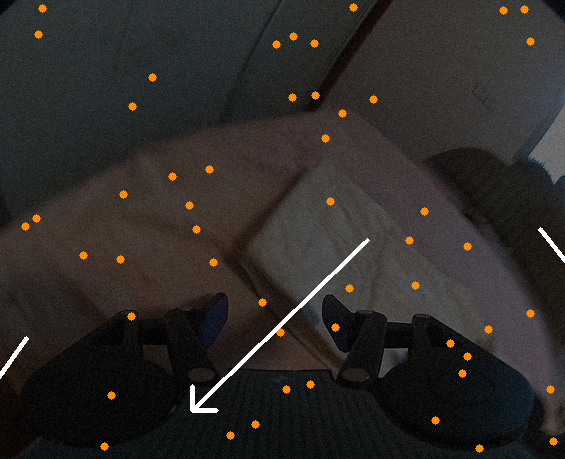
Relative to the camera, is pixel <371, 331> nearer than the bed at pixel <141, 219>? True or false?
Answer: true
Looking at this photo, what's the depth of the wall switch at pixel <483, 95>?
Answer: 38.5 inches
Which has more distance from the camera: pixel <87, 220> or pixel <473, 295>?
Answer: pixel <473, 295>
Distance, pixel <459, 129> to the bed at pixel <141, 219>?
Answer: 62.5 inches
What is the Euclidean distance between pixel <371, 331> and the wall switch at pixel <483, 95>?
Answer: 64.6 inches
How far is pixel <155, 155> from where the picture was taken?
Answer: 8.9 inches
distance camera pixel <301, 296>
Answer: 7.5 inches
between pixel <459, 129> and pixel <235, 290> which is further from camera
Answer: pixel <459, 129>
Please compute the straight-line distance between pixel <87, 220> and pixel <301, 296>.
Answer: 6.7 inches
